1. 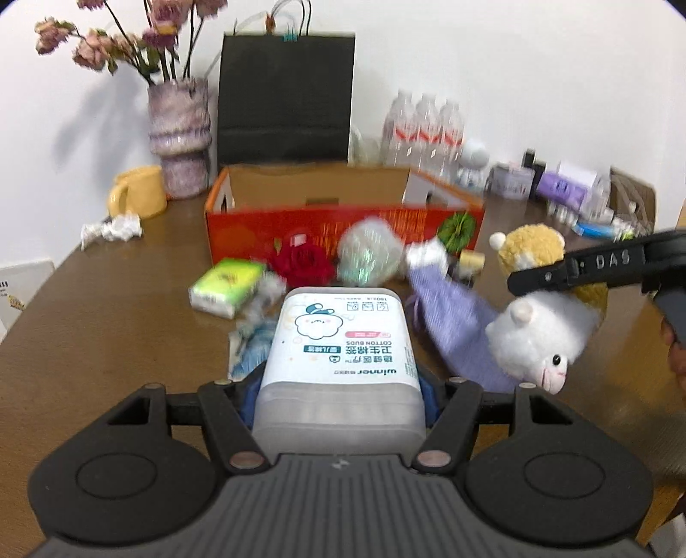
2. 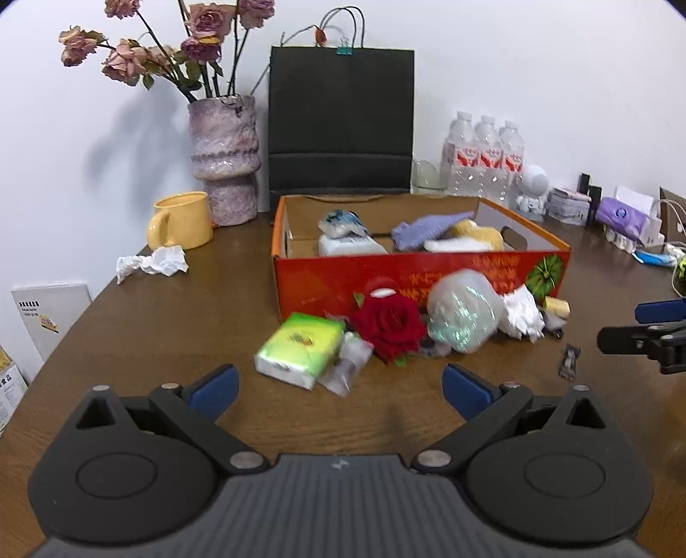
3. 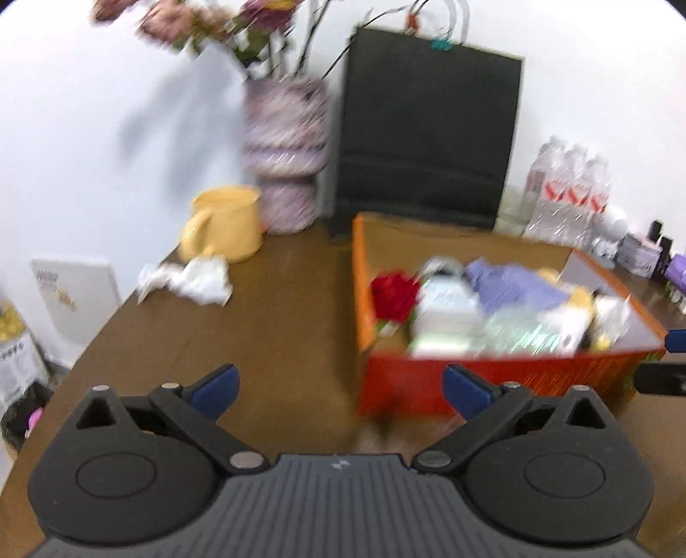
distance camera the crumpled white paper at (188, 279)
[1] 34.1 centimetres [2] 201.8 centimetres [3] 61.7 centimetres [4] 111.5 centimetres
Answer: [1]
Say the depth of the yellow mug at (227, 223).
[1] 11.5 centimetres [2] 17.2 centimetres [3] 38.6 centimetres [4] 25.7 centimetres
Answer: [3]
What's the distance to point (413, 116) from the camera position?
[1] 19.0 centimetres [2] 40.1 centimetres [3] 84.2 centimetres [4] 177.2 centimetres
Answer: [2]
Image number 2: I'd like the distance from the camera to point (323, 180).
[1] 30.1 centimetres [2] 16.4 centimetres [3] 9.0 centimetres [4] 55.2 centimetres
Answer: [4]
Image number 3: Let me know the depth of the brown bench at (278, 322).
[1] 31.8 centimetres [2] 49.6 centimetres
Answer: [1]
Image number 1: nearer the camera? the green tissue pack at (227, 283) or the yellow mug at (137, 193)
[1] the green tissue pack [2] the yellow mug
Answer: [1]
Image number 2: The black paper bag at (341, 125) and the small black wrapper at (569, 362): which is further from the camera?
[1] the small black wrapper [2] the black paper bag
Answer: [2]
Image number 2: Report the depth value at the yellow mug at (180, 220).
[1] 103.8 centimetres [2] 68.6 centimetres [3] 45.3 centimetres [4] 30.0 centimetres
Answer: [3]
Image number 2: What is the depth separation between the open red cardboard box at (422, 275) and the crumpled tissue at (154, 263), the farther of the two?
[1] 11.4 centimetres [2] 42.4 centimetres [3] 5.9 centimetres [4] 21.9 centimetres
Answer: [1]
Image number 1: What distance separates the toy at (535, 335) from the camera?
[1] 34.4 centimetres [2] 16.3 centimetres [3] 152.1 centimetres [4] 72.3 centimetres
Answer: [2]
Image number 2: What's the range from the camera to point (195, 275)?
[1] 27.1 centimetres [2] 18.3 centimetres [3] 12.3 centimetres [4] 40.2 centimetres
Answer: [4]
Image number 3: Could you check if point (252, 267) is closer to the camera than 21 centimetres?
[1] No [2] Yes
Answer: [1]
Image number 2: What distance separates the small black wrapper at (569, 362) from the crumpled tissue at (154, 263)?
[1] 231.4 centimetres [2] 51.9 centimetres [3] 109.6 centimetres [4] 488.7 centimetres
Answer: [2]
